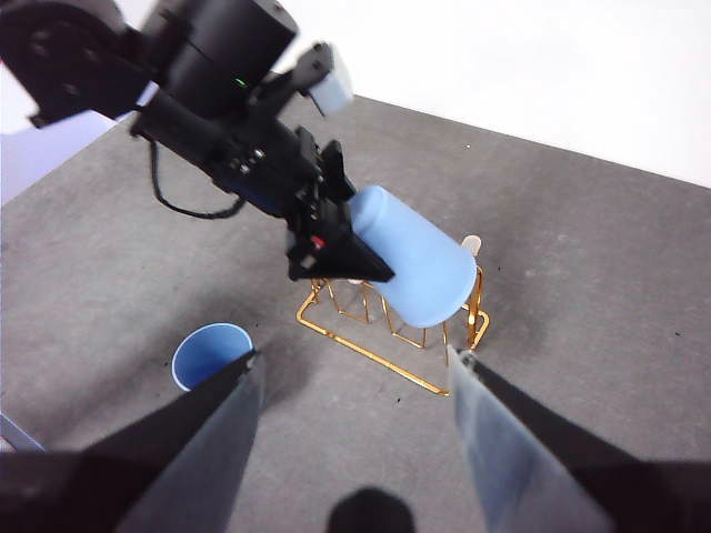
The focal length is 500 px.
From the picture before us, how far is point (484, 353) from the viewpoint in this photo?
0.614m

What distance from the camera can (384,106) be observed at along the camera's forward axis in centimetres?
95.8

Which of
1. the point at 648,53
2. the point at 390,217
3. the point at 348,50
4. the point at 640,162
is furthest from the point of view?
the point at 348,50

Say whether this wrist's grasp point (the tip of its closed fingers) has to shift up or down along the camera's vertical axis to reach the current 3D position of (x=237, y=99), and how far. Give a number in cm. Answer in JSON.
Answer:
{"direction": "up", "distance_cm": 12.2}

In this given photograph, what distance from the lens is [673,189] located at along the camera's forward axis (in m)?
0.759

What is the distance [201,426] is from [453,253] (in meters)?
0.338

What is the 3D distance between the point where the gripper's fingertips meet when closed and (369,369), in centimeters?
49.0

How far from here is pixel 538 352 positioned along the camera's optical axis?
60.9 centimetres

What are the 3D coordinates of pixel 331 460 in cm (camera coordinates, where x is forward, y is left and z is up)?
(54.8, 3.6, -21.4)

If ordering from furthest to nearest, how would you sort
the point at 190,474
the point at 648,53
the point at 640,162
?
the point at 640,162 > the point at 648,53 > the point at 190,474

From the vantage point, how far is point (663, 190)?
75.9cm

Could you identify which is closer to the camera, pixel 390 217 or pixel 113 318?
pixel 390 217

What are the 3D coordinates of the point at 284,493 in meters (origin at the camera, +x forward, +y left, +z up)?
(0.530, 0.084, -0.241)

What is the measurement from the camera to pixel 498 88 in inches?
32.63

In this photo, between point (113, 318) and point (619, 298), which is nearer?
point (619, 298)

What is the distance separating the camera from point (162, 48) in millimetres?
269

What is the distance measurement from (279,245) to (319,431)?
0.294 metres

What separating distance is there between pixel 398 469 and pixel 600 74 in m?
0.609

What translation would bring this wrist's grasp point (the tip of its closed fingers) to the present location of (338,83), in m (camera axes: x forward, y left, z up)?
(0.173, 0.016, 0.137)

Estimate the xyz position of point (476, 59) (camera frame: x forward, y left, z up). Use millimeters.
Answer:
(813, -180, 333)

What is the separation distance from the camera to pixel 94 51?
0.849ft

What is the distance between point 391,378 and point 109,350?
37.0 cm

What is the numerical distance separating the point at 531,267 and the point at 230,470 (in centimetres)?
64.1

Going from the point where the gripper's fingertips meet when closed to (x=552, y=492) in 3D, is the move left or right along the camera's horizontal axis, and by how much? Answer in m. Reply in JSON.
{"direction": "right", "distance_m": 0.030}

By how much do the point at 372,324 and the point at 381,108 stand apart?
0.482 metres

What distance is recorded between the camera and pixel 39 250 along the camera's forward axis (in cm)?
78.1
